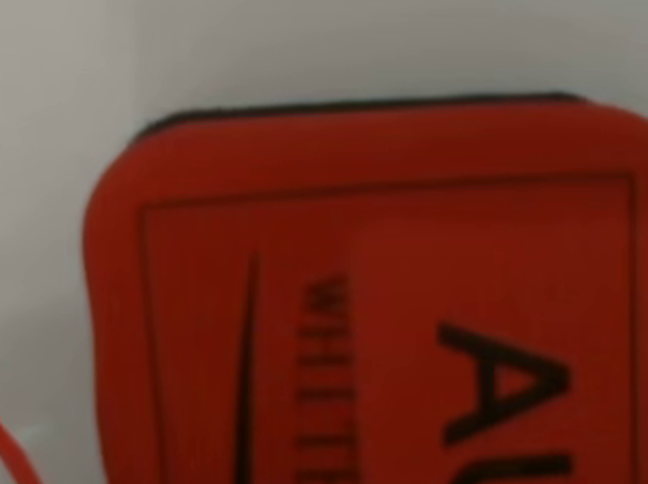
### Give a pixel on an eraser, and its distance along the optical axis in cm.
391,419, 10.5 centimetres

### I want to know how far pixel 552,33 is from the camera. In cm, please. Just the number.
12.7

### Depth to pixel 623,114, please. In cm, please. Just the number.
10.3

